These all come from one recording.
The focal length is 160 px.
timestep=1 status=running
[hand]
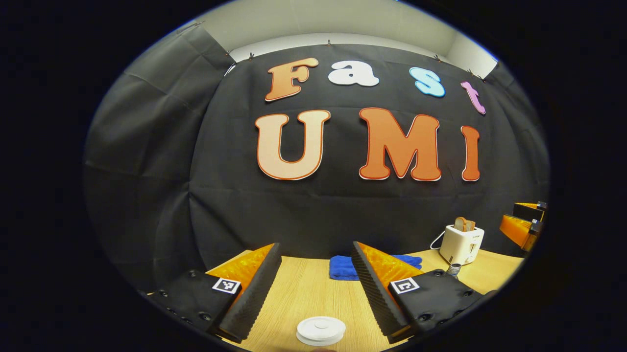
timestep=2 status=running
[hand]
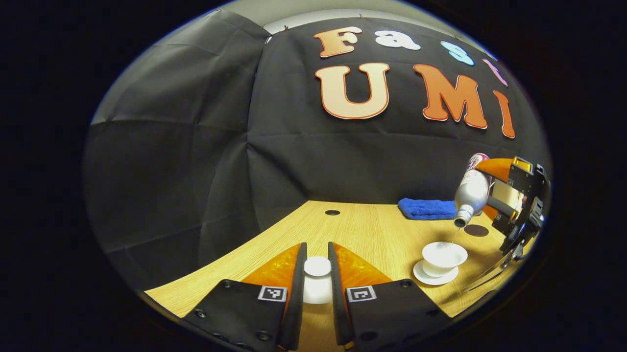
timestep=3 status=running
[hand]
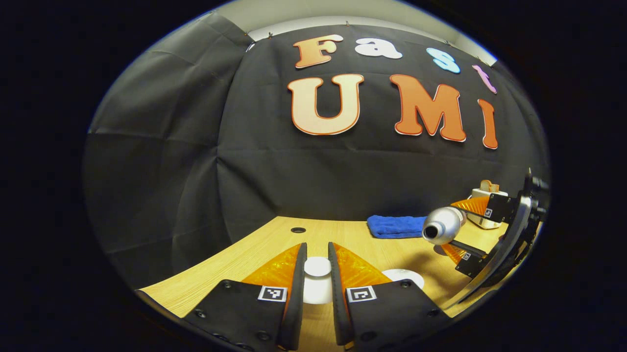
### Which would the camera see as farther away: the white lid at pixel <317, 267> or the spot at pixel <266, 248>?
The spot at pixel <266, 248> is the more distant one.

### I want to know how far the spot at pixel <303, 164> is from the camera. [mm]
It's about 650 mm away.

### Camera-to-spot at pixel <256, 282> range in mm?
Somewhere near 74 mm.

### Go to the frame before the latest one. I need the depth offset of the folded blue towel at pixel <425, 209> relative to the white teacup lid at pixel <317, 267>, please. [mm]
The folded blue towel at pixel <425, 209> sits 364 mm further back.

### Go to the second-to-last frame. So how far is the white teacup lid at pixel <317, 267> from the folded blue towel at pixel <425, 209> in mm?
They're about 546 mm apart.

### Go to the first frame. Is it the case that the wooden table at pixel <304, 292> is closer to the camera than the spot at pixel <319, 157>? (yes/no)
yes

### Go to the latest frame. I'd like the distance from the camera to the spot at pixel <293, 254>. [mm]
Around 117 mm.

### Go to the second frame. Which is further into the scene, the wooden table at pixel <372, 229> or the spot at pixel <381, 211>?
The spot at pixel <381, 211>.

